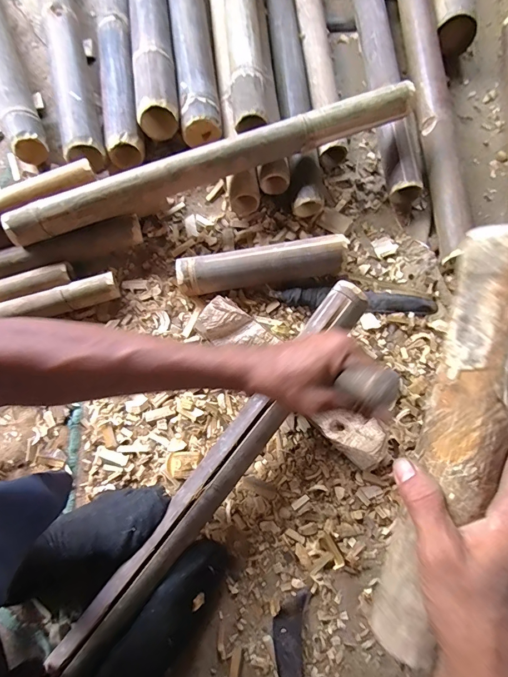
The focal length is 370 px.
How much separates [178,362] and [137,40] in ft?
2.111

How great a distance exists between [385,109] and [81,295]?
21.76 inches

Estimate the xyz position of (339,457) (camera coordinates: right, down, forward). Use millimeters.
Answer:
(129, 182, 548)

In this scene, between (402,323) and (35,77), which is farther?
(35,77)

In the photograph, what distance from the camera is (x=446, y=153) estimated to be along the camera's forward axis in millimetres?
636

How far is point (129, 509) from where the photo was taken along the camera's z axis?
471 millimetres

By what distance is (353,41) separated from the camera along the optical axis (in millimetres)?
775

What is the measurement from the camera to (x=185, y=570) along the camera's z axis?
45.1 centimetres

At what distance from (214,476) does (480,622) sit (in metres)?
0.316

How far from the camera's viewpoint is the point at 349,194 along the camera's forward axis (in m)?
0.671

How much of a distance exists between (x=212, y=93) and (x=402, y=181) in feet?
1.158

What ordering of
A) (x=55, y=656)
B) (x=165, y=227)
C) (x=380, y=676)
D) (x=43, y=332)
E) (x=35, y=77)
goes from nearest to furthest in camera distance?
(x=43, y=332) < (x=55, y=656) < (x=380, y=676) < (x=165, y=227) < (x=35, y=77)

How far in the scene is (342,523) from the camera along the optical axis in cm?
52.3

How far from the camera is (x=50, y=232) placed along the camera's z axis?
56.1 cm

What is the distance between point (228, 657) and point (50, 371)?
46.6cm

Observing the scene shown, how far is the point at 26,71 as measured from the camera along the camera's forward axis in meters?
0.749

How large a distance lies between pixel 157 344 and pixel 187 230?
1.242 ft

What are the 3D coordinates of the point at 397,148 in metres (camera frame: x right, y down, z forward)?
(0.240, -0.317, 0.639)

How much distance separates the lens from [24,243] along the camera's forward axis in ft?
1.844

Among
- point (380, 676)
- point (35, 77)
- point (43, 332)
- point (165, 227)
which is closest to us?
point (43, 332)

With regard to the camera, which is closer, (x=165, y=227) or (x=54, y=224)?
(x=54, y=224)

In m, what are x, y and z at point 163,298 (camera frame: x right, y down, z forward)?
(-0.152, -0.066, 0.614)
